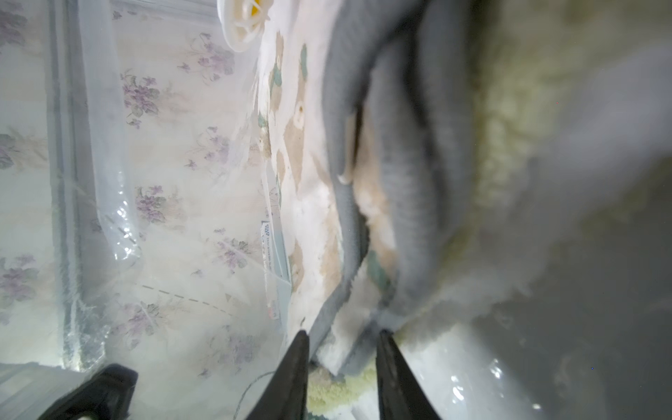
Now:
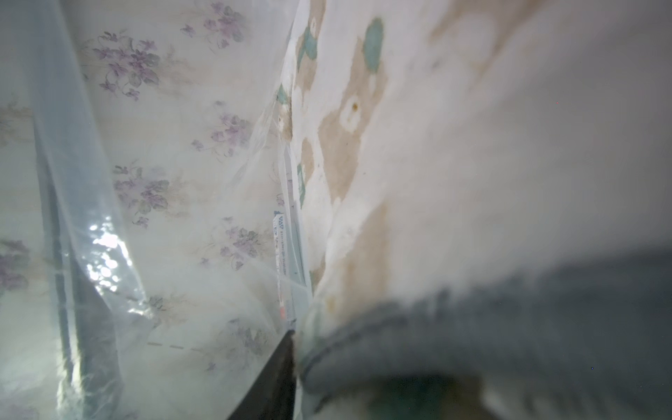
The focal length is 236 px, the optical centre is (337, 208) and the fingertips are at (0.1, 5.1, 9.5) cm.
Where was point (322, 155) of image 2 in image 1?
[288, 157]
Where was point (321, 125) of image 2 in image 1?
[284, 132]
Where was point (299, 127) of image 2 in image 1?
[274, 143]
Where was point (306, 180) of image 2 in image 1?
[281, 183]
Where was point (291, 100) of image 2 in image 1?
[268, 123]
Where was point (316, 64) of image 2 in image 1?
[281, 89]
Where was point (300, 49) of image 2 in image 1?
[271, 81]
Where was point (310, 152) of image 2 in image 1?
[282, 160]
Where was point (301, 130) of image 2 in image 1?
[275, 144]
